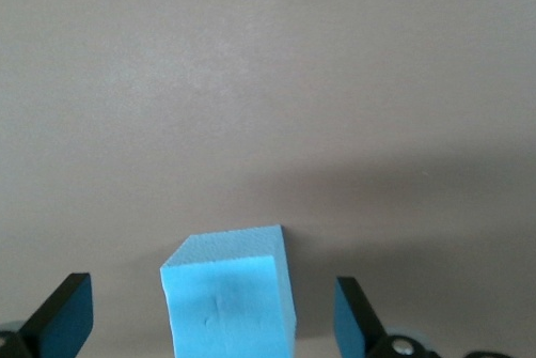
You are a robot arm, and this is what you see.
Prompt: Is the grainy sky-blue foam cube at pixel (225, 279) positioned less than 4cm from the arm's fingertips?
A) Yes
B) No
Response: A) Yes

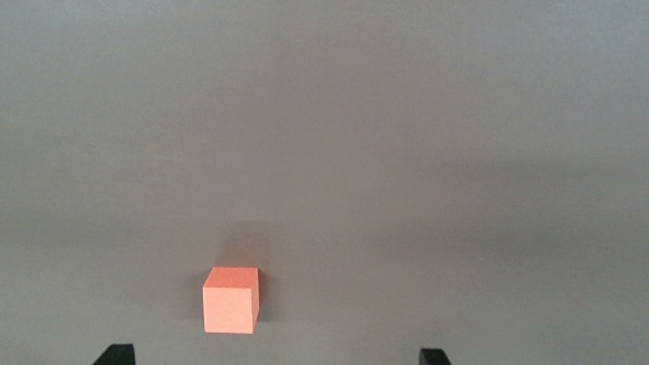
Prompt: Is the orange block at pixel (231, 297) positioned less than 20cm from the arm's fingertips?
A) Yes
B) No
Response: B) No

